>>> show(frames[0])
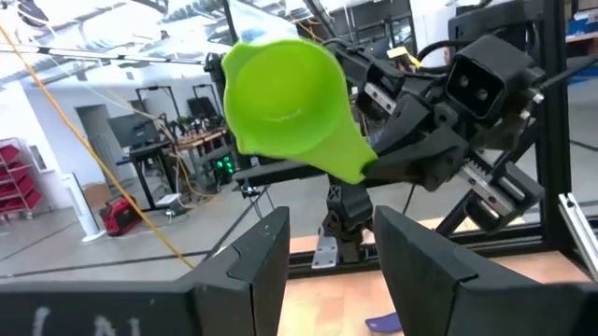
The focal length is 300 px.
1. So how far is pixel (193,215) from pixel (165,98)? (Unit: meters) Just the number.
2.110
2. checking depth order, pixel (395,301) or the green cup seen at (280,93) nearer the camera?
pixel (395,301)
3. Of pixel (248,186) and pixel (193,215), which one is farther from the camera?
pixel (193,215)
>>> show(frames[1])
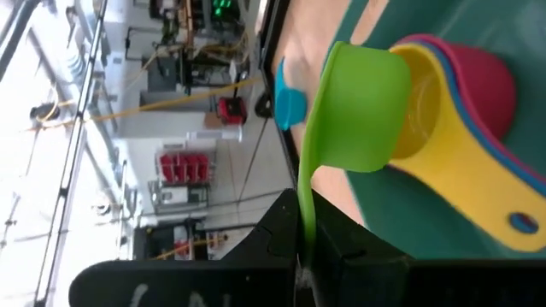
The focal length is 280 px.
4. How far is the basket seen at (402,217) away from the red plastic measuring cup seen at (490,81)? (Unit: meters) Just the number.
0.100
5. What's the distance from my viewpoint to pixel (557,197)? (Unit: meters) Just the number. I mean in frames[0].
0.489
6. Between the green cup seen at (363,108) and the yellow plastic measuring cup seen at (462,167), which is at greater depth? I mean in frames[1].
yellow plastic measuring cup
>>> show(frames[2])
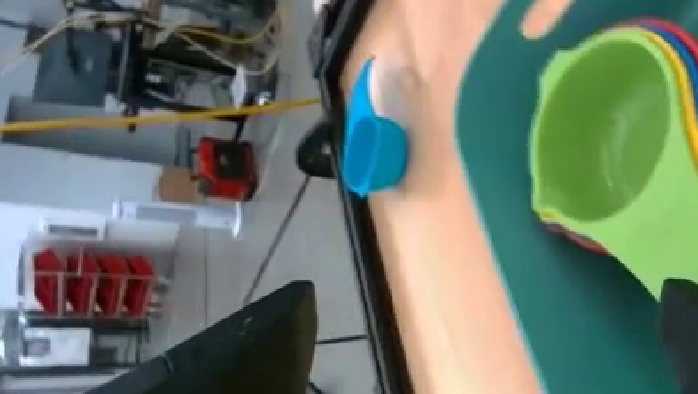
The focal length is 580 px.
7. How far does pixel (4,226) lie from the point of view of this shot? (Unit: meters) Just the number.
4.912
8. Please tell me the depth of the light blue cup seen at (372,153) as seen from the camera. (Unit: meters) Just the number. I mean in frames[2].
0.485
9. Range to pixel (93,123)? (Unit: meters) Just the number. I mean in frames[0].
4.457
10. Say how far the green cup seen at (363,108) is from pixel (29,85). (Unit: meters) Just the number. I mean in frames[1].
4.639
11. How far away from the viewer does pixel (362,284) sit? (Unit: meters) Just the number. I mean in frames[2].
0.486
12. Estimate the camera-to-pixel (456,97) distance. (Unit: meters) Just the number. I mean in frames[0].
0.250
